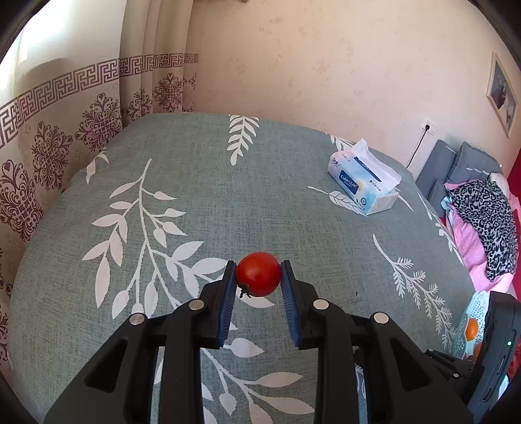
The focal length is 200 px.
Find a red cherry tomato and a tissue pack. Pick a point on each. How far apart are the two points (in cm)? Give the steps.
Red cherry tomato: pixel (259, 273), depth ~ 11.1 cm
Tissue pack: pixel (353, 173), depth ~ 31.2 cm
Gap across the image ~ 19.4 cm
Depth gap = 31.2 - 11.1 = 20.1 cm
Total distance = sqrt(gap across the image**2 + depth gap**2) = sqrt(19.4**2 + 20.1**2) = 27.9 cm
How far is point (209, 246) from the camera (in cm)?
21.3
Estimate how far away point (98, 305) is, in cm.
13.1
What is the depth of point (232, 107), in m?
0.928
